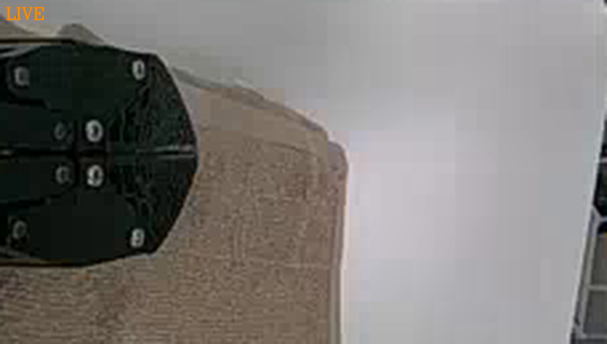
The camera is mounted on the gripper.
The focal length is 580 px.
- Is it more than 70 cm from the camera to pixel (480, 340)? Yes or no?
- No
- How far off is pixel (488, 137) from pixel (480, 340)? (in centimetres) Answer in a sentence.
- My estimate is 16.7 cm.
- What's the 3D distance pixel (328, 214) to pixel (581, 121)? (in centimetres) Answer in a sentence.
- I get 43.7 cm.
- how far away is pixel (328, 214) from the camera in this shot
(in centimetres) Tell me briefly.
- 30.9 cm.
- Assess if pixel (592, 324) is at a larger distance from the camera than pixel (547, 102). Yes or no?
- Yes
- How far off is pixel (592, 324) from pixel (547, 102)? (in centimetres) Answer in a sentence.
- That's roughly 185.8 cm.
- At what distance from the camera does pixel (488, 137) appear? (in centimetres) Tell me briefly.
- Looks like 48.1 cm.
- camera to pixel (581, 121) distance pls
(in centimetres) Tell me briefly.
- 61.6 cm, roughly.
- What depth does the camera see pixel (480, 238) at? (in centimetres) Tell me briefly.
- Estimated at 45.2 cm.
